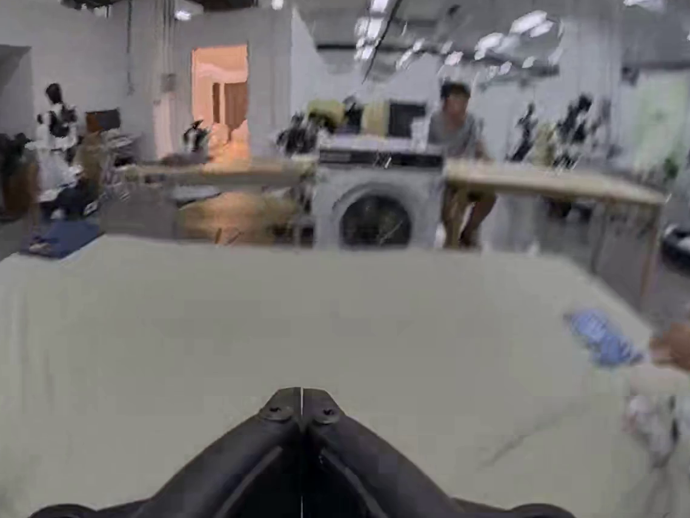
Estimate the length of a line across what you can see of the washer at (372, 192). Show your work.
Real size ≈ 59.2 cm
Endpoints: (312, 192), (441, 192)
Apparent size = 441 − 312 = 129 px
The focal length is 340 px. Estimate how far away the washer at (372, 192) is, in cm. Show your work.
Distance = focal length × real size / apparent size = 340 × 59.2 / 129 = 156.0 cm
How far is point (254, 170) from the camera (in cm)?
161.5
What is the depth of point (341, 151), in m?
1.476
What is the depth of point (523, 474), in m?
0.321
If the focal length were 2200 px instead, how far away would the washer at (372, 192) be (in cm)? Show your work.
Distance = focal length × real size / apparent size = 2200 × 59.2 / 129 = 1009.6 cm
